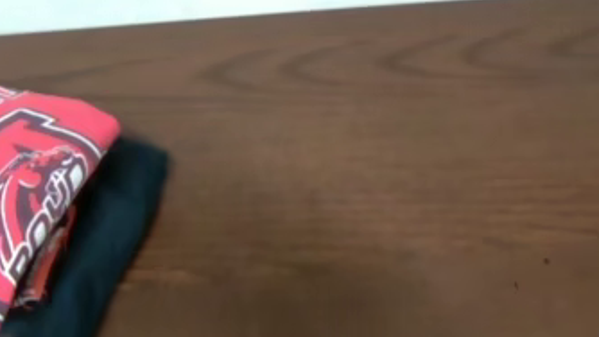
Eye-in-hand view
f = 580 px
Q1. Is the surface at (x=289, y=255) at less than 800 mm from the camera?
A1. yes

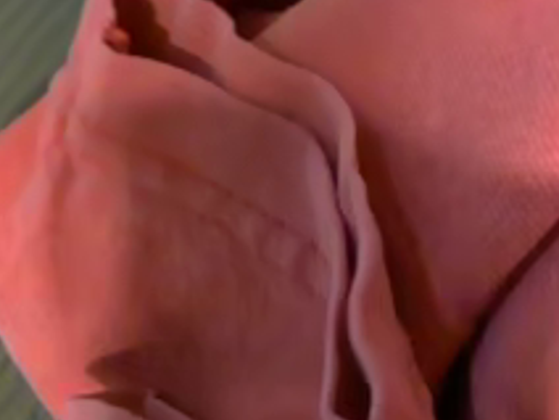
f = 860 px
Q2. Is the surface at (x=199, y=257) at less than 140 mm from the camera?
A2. yes

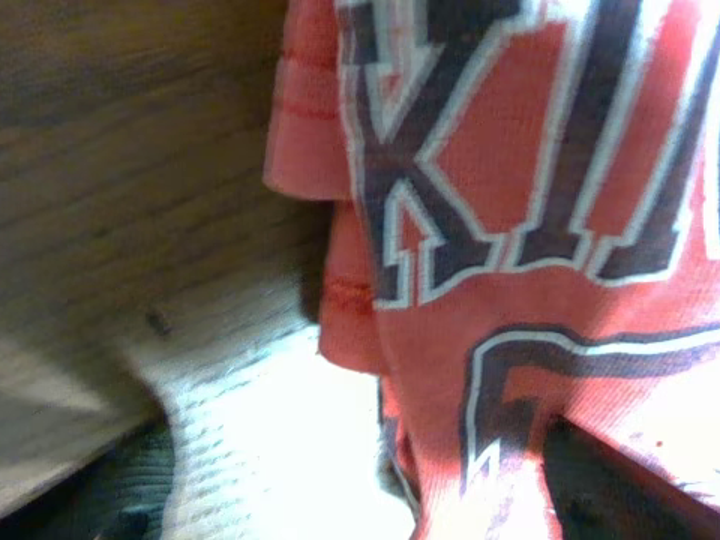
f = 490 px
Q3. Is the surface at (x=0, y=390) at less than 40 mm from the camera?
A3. no

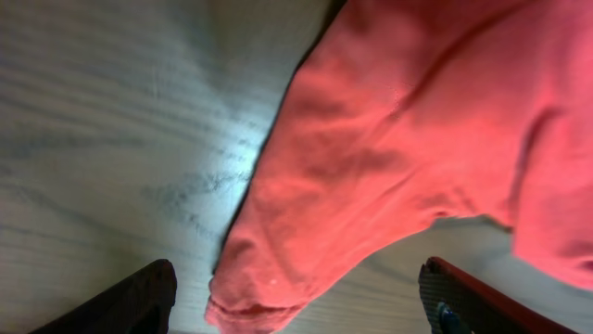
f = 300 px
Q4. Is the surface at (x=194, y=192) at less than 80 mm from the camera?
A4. no

